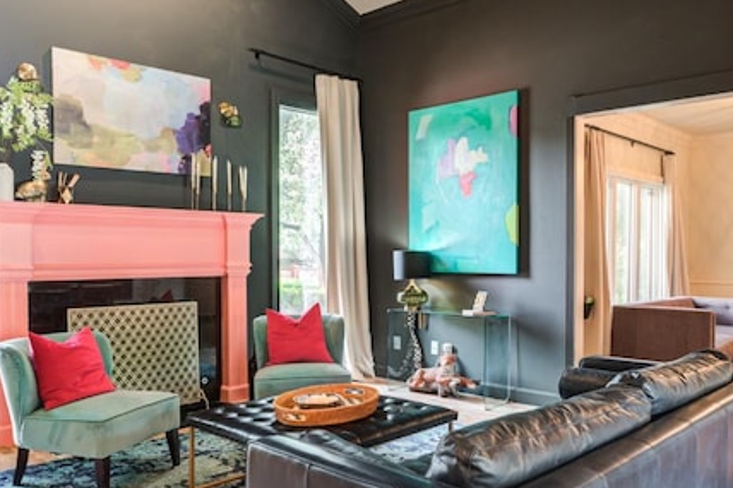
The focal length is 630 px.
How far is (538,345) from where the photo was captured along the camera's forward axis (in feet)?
16.6

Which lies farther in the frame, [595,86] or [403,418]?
[595,86]

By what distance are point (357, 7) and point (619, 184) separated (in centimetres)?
332

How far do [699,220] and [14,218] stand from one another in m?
7.35

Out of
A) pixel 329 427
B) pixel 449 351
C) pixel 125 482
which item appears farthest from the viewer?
pixel 449 351

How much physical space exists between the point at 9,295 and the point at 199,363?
1.47 metres

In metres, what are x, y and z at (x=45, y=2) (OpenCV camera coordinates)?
(-2.25, -1.70, 4.66)

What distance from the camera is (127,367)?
4812 mm

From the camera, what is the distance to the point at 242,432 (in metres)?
2.93

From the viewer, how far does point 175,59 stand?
5.29 metres

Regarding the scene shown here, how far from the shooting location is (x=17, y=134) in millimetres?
4405

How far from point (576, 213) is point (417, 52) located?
2279 millimetres

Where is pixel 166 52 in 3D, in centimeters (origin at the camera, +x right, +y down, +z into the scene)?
(-159, -154, 524)

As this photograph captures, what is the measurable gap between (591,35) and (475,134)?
1.25 m

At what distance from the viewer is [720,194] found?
7.55 meters

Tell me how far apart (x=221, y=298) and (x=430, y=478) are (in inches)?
154

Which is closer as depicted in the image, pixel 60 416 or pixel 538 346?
pixel 60 416

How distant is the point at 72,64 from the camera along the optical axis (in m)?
4.73

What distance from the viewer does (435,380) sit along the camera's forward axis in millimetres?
5465

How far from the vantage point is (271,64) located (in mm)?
5873

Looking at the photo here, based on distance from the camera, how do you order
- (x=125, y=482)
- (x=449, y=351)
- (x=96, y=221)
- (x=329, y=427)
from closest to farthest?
1. (x=329, y=427)
2. (x=125, y=482)
3. (x=96, y=221)
4. (x=449, y=351)

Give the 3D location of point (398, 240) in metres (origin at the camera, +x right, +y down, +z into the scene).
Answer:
(0.32, -0.03, 6.18)
